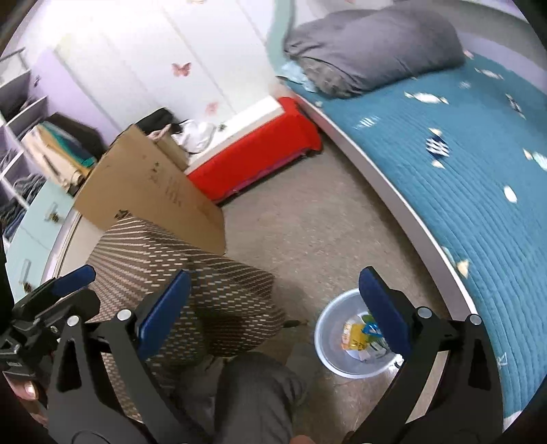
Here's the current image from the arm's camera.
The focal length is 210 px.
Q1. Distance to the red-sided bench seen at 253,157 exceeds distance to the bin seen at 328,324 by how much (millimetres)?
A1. 659 mm

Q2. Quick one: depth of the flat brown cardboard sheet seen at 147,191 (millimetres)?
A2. 809 mm

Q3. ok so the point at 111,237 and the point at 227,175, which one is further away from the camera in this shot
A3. the point at 227,175

